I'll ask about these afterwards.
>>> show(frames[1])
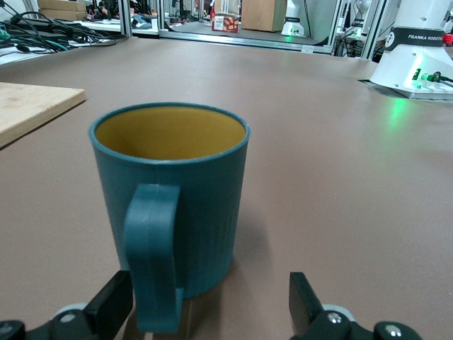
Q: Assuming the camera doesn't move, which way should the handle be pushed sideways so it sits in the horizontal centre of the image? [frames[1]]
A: Right
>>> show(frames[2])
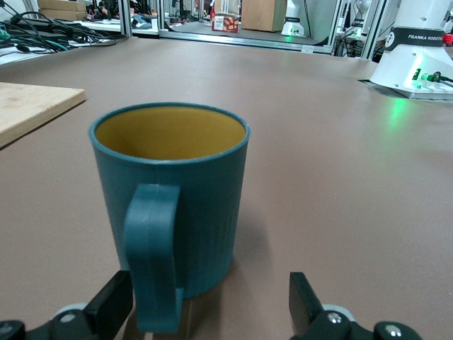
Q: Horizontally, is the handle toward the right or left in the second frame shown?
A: Left
